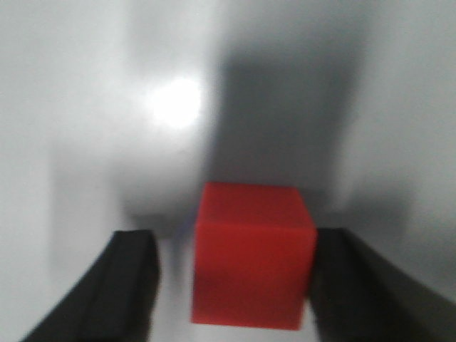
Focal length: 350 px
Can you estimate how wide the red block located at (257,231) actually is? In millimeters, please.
Roughly 34 mm.

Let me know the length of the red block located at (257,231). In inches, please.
About 1.9 in, I think.

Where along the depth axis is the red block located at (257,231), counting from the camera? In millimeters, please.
Roughly 102 mm.

